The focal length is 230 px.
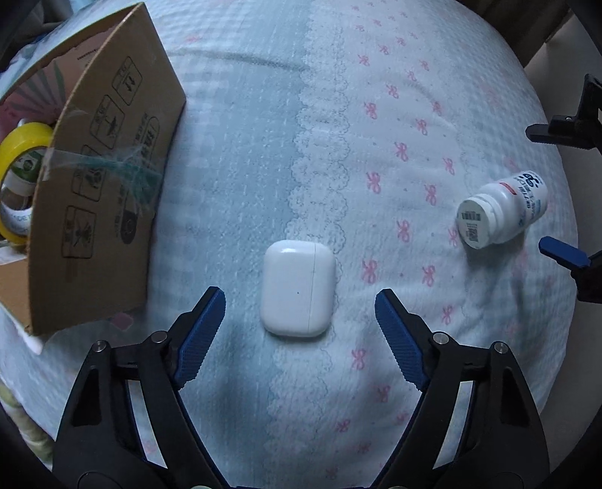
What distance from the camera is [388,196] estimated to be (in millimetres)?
148

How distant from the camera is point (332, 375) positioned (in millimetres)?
127

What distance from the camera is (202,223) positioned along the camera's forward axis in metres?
0.137

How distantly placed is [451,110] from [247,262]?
0.724ft

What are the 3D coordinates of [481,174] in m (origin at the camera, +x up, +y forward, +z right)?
(0.050, 0.157, 0.162)

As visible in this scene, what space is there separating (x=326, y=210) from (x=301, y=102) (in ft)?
0.269

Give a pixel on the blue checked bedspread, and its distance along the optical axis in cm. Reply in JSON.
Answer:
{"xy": [240, 150], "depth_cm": 14.4}

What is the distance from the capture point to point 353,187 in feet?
0.481

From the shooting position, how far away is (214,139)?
0.144 meters

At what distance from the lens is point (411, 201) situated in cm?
14.8

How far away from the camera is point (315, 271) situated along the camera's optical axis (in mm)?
127

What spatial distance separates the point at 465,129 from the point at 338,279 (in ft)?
0.602

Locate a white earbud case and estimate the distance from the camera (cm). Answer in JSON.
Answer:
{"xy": [298, 288], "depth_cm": 12.5}

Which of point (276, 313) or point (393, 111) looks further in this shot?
point (393, 111)

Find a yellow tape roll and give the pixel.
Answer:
(22, 150)

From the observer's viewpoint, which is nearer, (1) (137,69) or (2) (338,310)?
(1) (137,69)

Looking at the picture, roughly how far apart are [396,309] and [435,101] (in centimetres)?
18.7

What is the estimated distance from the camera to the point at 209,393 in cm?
11.8

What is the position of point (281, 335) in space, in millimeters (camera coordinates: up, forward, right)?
(-64, 130, -12)

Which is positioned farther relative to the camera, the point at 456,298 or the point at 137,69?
the point at 456,298

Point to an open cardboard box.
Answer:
(101, 180)
